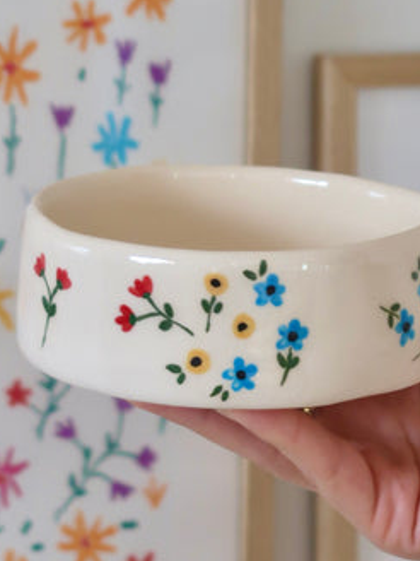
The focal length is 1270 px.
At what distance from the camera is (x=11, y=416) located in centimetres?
79

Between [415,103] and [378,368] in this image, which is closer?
[378,368]

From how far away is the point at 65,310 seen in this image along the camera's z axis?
1.70ft

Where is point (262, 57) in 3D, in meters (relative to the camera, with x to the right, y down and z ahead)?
(0.03, -0.14, 0.78)

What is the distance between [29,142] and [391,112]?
227mm

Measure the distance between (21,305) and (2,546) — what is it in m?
0.29

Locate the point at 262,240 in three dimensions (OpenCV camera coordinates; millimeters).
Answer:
(28, -21, 673)

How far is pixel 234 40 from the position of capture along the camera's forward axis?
2.56 ft

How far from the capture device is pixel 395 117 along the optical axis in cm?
80

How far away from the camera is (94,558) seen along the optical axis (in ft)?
2.66

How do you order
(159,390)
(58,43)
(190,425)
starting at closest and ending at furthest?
(159,390) < (190,425) < (58,43)

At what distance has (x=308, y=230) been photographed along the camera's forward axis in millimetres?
663

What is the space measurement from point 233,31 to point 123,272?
1.07 feet

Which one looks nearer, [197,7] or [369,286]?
[369,286]

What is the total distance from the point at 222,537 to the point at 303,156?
254 millimetres

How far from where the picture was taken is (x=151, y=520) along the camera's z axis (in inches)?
32.1

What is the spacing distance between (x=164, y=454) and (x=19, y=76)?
0.25 meters

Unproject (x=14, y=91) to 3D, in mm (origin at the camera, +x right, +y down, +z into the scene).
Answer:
(-116, -112, 756)

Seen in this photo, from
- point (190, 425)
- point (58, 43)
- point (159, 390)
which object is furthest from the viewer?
point (58, 43)

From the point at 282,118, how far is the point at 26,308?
31cm

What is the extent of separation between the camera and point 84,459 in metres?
0.80

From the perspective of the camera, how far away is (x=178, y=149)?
785 mm

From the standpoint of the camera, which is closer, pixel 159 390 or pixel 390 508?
pixel 159 390
